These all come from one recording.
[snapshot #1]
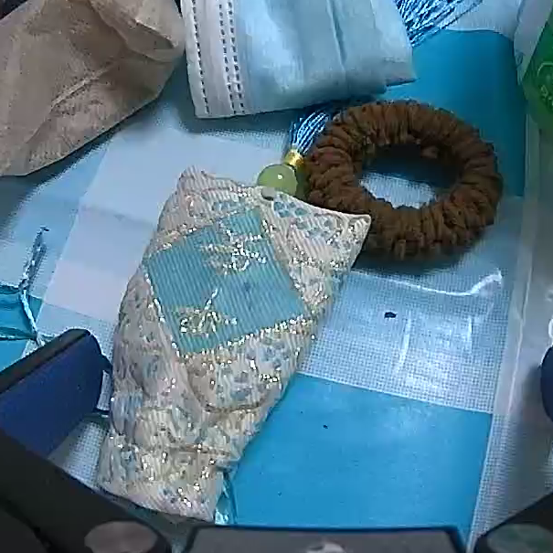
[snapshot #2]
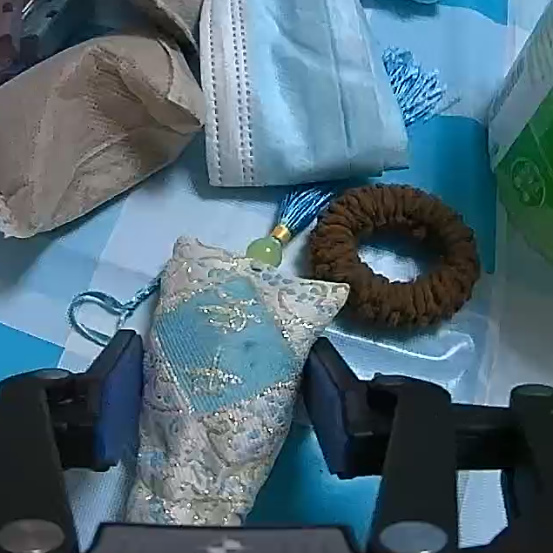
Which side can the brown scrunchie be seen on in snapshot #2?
right
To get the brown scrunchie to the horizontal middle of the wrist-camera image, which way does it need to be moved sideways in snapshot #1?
left
